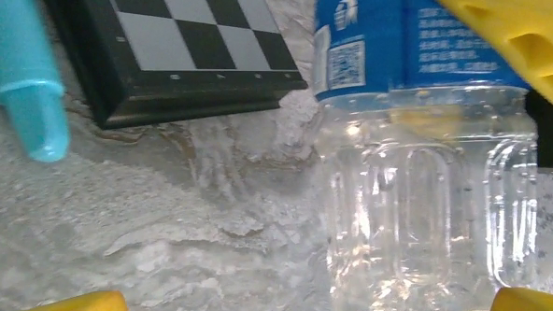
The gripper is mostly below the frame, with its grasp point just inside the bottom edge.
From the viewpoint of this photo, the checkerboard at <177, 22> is 25.4 cm away.
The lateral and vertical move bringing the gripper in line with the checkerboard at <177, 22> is 9.1 cm to the left and 5.6 cm up.
